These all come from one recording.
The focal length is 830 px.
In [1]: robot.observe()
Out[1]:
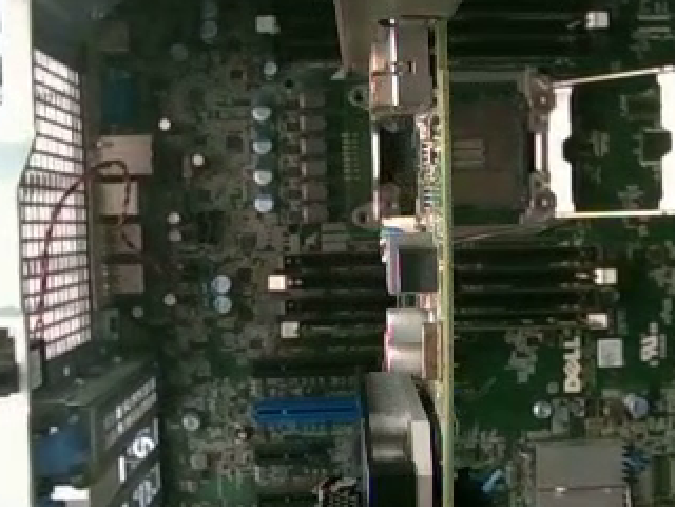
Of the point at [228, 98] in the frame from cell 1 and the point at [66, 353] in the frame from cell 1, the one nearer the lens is the point at [66, 353] in the frame from cell 1.
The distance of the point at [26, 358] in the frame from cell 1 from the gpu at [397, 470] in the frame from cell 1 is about 14.4 centimetres.
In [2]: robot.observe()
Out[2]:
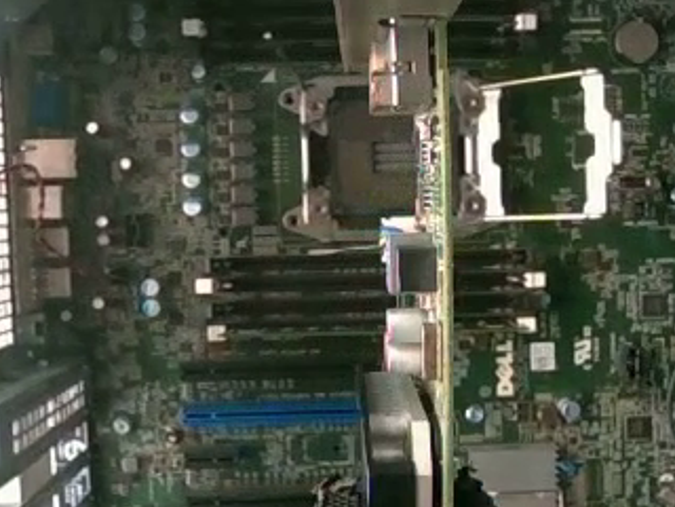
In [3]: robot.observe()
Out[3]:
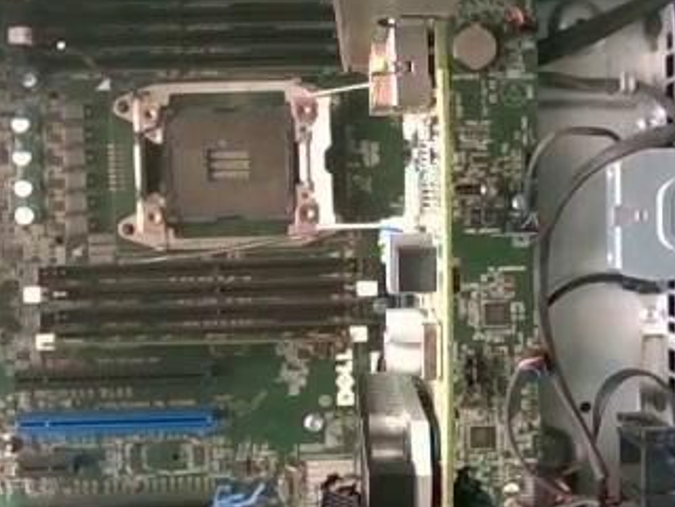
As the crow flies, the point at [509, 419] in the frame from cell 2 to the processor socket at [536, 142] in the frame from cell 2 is 13.0 centimetres.
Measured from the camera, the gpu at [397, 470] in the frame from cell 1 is 13.5 centimetres away.
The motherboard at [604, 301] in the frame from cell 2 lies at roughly 38.7 centimetres from the camera.
